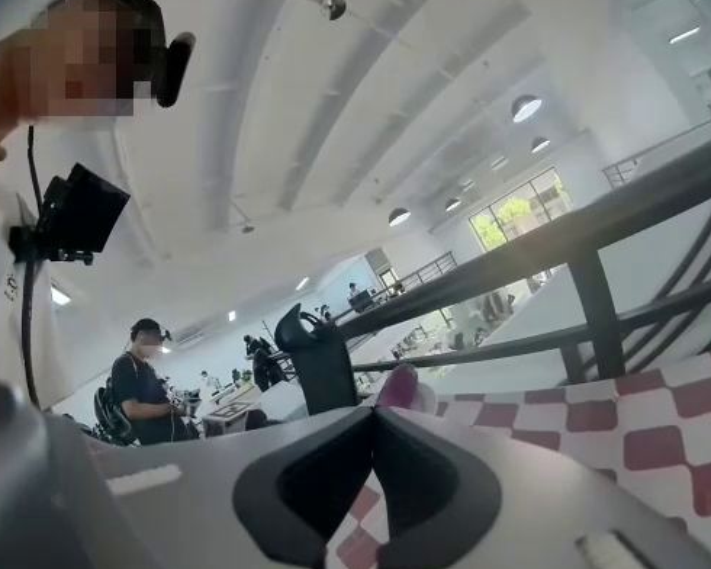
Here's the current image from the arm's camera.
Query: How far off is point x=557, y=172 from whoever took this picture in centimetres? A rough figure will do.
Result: 388 cm
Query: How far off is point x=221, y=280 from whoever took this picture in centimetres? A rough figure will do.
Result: 389 cm
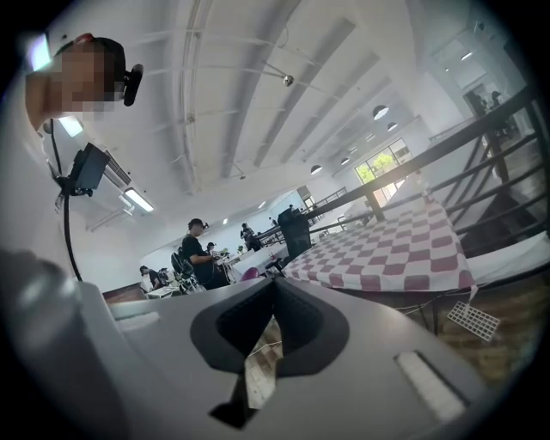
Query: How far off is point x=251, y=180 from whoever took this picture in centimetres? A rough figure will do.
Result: 523 cm
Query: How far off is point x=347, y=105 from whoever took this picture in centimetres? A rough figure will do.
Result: 357 cm
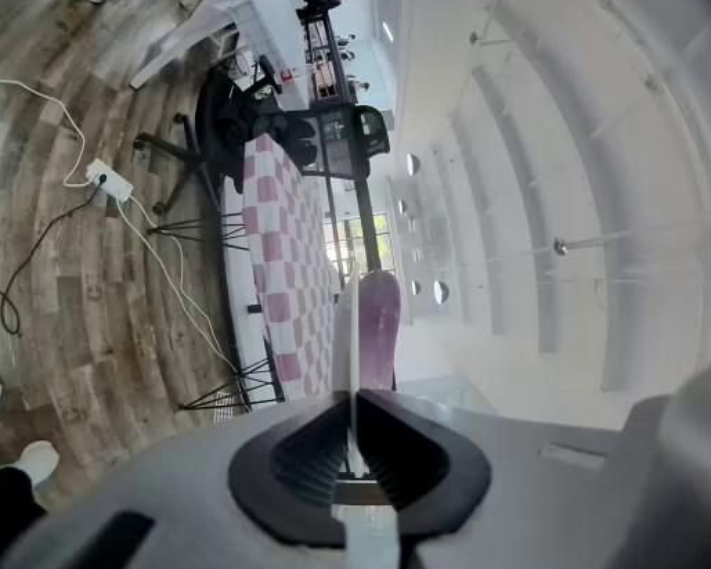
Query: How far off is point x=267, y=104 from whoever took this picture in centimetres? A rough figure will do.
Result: 81 cm
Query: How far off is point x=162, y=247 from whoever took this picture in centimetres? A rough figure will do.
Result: 86 cm
